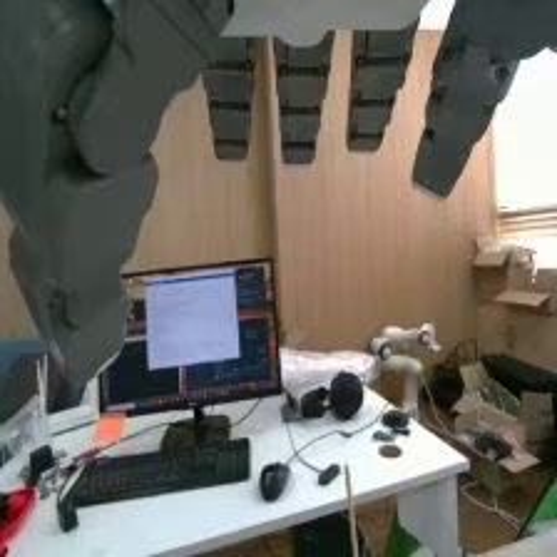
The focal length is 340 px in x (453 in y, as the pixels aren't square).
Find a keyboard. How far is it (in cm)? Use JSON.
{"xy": [120, 478], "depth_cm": 82.4}
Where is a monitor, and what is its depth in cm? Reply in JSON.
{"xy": [165, 361], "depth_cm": 99.8}
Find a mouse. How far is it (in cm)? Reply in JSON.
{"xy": [274, 478], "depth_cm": 75.2}
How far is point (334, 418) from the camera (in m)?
1.05
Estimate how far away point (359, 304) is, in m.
2.74
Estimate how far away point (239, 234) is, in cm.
275.6
